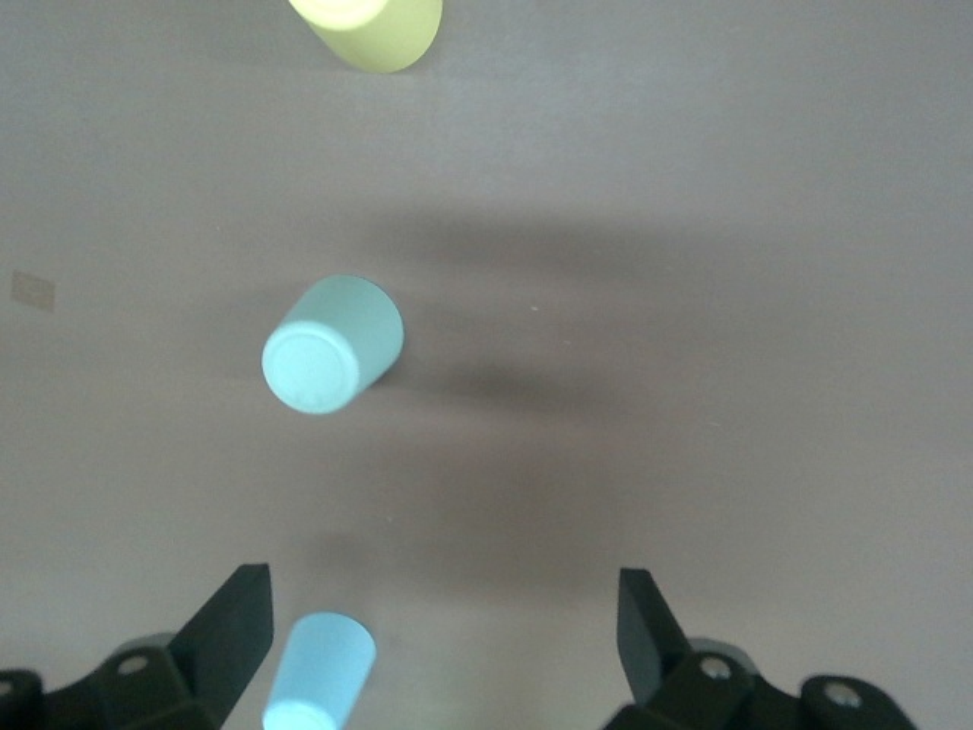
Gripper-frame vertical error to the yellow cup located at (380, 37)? Up: 0.210 m
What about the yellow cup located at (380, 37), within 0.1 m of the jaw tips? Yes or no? No
